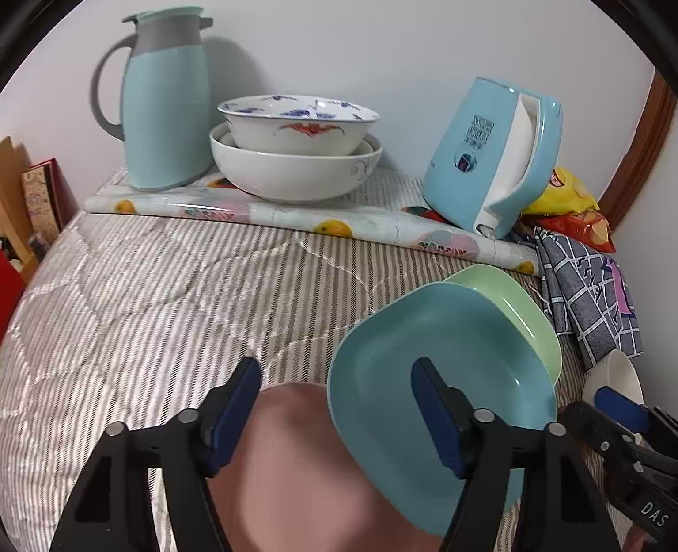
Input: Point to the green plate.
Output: (517,312)
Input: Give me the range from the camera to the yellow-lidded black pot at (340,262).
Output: There isn't a yellow-lidded black pot in this view.
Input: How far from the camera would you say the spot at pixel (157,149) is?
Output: 0.241m
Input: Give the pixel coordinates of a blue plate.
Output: (442,361)
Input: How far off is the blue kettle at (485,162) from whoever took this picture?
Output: 0.254m
